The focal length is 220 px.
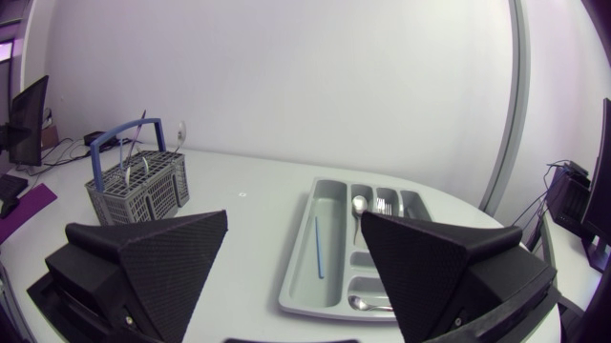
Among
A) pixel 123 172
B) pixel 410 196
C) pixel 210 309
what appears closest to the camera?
pixel 210 309

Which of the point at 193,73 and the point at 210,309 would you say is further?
the point at 193,73

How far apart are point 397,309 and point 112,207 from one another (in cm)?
40.6

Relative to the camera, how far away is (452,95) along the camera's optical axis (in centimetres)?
61.8

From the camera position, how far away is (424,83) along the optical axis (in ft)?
2.053

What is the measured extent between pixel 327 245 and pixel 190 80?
76.5 centimetres

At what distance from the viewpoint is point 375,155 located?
2.448 feet

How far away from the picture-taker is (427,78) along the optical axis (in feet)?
2.026

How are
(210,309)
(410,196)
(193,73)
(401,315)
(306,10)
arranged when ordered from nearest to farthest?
(401,315) → (210,309) → (410,196) → (306,10) → (193,73)

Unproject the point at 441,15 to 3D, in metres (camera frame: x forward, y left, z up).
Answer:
(0.516, -0.519, 0.521)

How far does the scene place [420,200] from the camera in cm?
46.8

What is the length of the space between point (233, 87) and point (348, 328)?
30.39 inches

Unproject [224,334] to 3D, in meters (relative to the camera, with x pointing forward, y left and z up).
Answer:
(0.203, 0.094, -0.228)

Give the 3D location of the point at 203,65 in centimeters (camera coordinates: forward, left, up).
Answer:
(71.6, 35.3, 36.3)

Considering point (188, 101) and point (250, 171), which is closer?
point (250, 171)

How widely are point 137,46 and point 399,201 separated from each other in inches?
47.41

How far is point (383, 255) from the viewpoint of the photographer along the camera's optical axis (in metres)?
0.078

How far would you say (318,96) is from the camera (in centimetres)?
70.5

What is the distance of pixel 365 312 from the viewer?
223mm

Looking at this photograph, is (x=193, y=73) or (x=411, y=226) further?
(x=193, y=73)

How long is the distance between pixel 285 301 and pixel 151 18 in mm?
1131

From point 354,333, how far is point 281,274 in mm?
155

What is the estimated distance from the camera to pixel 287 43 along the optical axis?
653 millimetres
